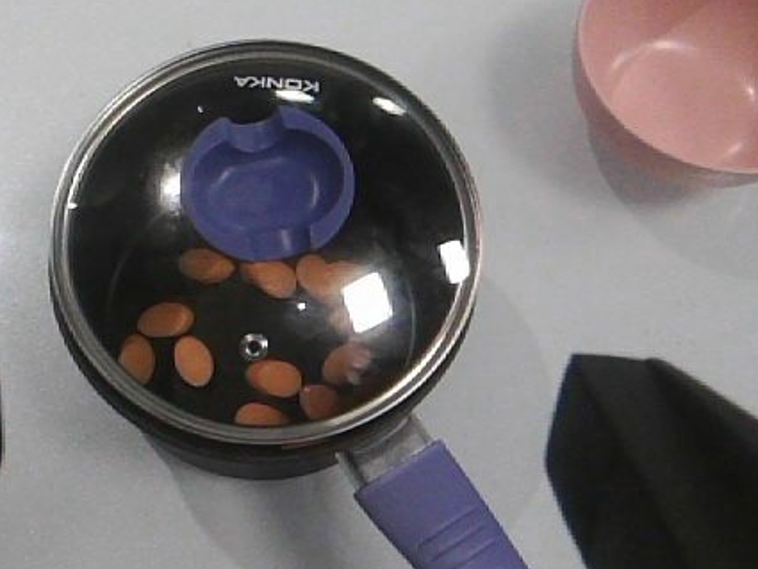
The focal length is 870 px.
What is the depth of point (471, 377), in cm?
40.7
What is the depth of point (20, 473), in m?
0.388
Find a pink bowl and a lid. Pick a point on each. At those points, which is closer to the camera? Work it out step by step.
Pink bowl: pixel (705, 43), depth ~ 46.3 cm
Lid: pixel (293, 193), depth ~ 30.1 cm
Compare the depths: 30.1 < 46.3
Closer to the camera: lid
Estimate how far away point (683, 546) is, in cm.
7.5
